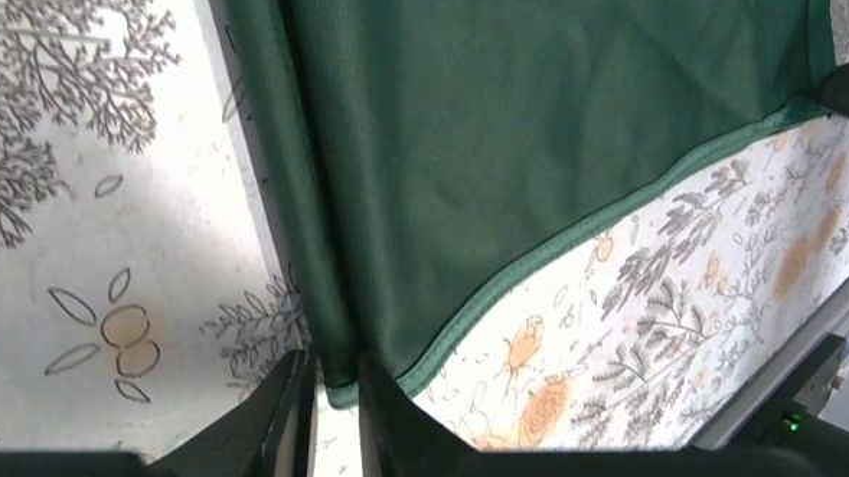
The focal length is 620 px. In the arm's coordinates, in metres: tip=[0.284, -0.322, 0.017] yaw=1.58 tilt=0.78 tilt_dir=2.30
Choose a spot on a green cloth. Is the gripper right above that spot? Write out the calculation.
Green cloth: at (505, 74)
Going straight down, the gripper lands at: (329, 355)
Offset right in the picture ≈ 0.058 m
Offset up in the picture ≈ 0.062 m
Picture right, in the arm's axes = (cos(yaw), sin(yaw)) = (cos(1.58), sin(1.58)) = (-0.009, 1.000)
Picture up, in the arm's axes = (-sin(yaw), cos(yaw)) = (-1.000, -0.009)
Move = offset right · picture right + offset up · picture up = 0.058 · (-0.009, 1.000) + 0.062 · (-1.000, -0.009) = (-0.063, 0.057) m
Goal = tip + move = (0.284, -0.322) + (-0.063, 0.057) = (0.221, -0.265) m
Distance to move = √((-0.063)² + 0.057²) = 0.085 m
Lined up (within 0.02 m)? 0.085 ≥ 0.02, so no
